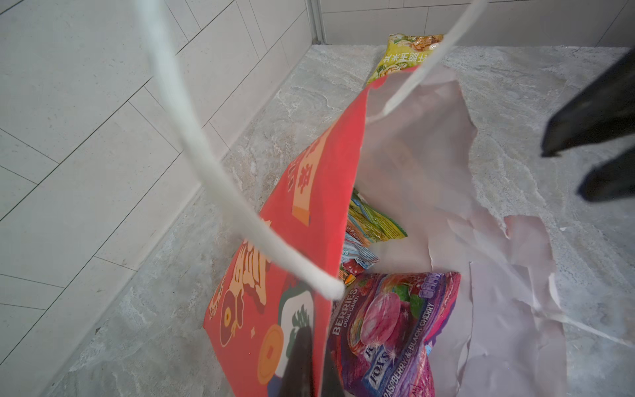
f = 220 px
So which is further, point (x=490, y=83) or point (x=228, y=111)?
Point (x=228, y=111)
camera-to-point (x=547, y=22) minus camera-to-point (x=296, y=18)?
About -6.7 inches
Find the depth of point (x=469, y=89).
About 17.8 inches
